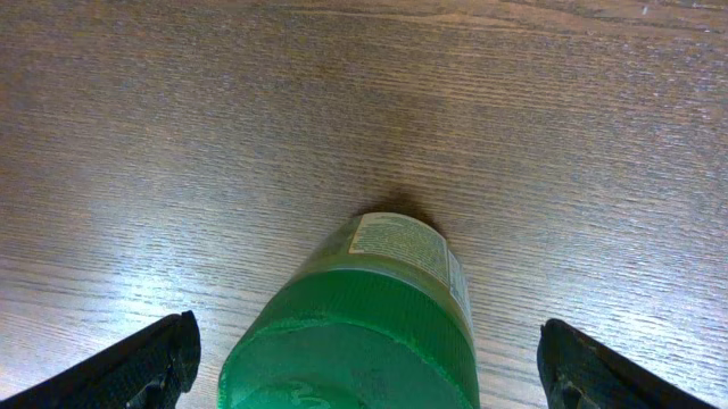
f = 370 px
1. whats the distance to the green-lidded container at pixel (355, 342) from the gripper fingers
~1.6 centimeters.
